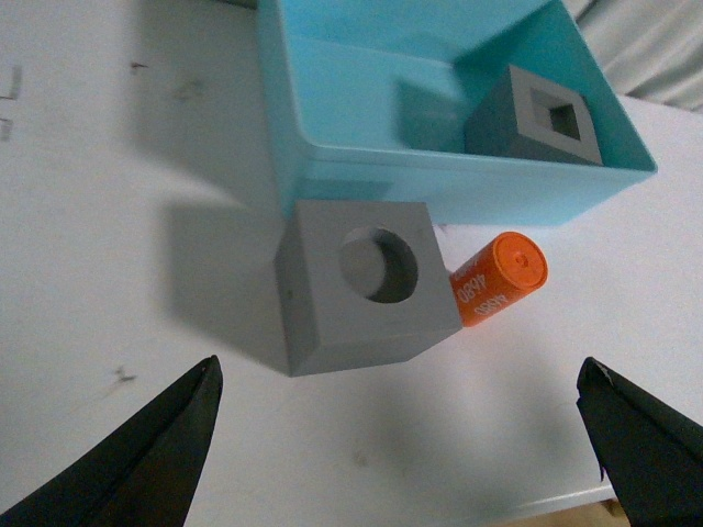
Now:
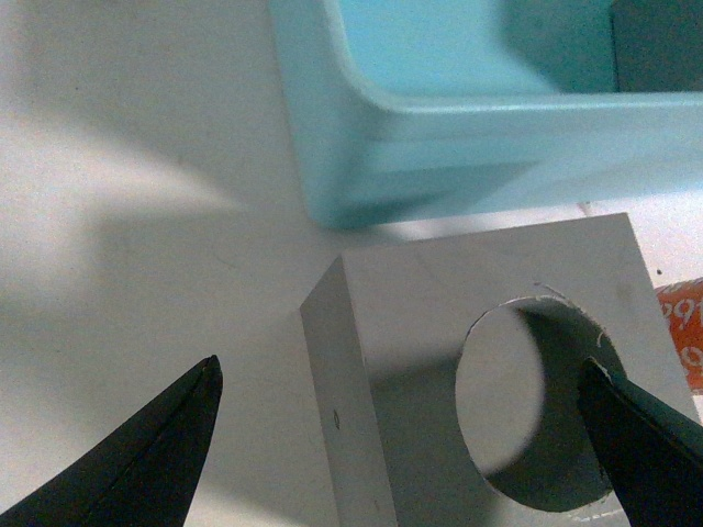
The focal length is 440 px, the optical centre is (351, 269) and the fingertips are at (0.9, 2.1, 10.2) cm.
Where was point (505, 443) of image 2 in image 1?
[368, 288]
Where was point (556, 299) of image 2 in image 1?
[387, 229]
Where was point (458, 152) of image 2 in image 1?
[352, 171]
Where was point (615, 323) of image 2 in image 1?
[413, 241]
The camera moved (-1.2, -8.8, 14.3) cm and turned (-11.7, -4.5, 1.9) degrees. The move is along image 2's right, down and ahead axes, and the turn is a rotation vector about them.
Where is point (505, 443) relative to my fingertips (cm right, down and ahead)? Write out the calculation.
Same point in image 1: (368, 288)
Lens distortion: small
Corrected for the turn = (368, 288) rotated by (11.7, 4.5, -1.9) degrees = (402, 196)
Disparity in y = 196 - 443 = -247 px
Pixels from centre = 196 - 269 = -73 px
Depth = (focal length * move down - pixels from centre * move ahead) / disparity = (440 * (-8.8) - (-73) * 14.3) / (-247) = (-3872 - (-1043.9)) / (-247) = -2828.1 / (-247) = 11.4 cm
Right of the camera = (x - centre x) * depth / focal length = (505 - 351) * 11.4 / 440 = 4.0 cm
Down from the camera = (y - centre y) * depth / focal length = (443 - 269) * 11.4 / 440 = 4.5 cm
From the fingertips = (right, down, depth) - fingertips = (4.0, 4.5, 11.4) - (0.9, 2.1, 10.2) = (3.1, 2.4, 1.2) cm
Is that point where the fingertips would close? no
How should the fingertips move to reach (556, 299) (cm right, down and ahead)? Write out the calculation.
Same point in image 1: (387, 229)
Lens distortion: small
Corrected for the turn = (387, 229) rotated by (11.7, 4.5, -1.9) degrees = (421, 133)
Disparity in y = 133 - 299 = -166 px
Pixels from centre = 133 - 269 = -136 px
Depth = (focal length * move down - pixels from centre * move ahead) / disparity = (440 * (-8.8) - (-136) * 14.3) / (-166) = (-3872 - (-1944.8)) / (-166) = -1927.2 / (-166) = 11.6 cm
Right of the camera = (x - centre x) * depth / focal length = (556 - 351) * 11.6 / 440 = 5.4 cm
Down from the camera = (y - centre y) * depth / focal length = (299 - 269) * 11.6 / 440 = 0.8 cm
From the fingertips = (right, down, depth) - fingertips = (5.4, 0.8, 11.6) - (0.9, 2.1, 10.2) = (4.5, -1.3, 1.4) cm
Is that point where the fingertips would close? no
